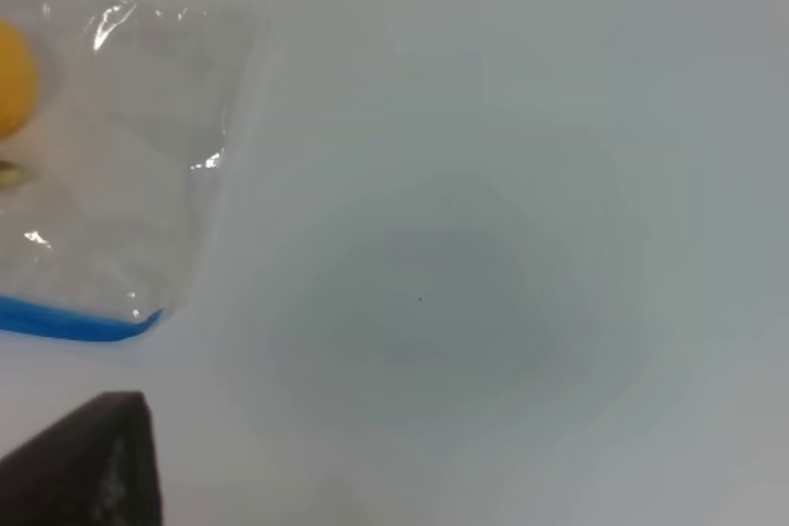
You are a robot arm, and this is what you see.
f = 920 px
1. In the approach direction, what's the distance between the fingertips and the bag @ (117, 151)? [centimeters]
The fingertips would draw level with the bag @ (117, 151) after a forward move of 38.6 centimeters.
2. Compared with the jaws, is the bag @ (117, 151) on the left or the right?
The bag @ (117, 151) lies to the gripper's left.
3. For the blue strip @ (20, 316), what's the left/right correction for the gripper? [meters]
Relative to the jaws, the side-to-side position of the blue strip @ (20, 316) is 0.205 meters to the left.
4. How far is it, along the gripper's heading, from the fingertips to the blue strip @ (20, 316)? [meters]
Only counting the approach direction, the blue strip @ (20, 316) is forward of the fingertip plane by 0.280 meters.
